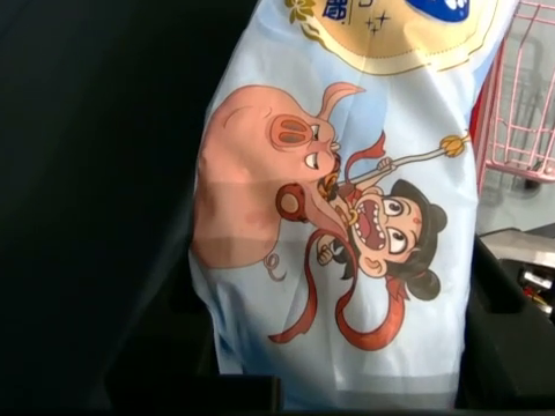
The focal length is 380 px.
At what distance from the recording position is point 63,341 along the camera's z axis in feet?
0.652

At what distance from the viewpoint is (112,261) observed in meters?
0.210

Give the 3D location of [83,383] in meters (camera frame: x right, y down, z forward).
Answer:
(-0.095, 0.087, 0.193)

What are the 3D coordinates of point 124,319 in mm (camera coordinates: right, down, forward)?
(-78, 58, 201)

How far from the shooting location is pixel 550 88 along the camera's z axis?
2.538 ft

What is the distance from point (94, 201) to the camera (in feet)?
0.728

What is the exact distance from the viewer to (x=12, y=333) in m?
0.202

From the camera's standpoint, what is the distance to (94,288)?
0.674 feet

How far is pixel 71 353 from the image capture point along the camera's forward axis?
19.7 centimetres

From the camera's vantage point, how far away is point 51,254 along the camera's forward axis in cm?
21.3

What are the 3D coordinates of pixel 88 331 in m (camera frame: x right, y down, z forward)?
(-0.096, 0.063, 0.200)

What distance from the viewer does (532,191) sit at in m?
0.811
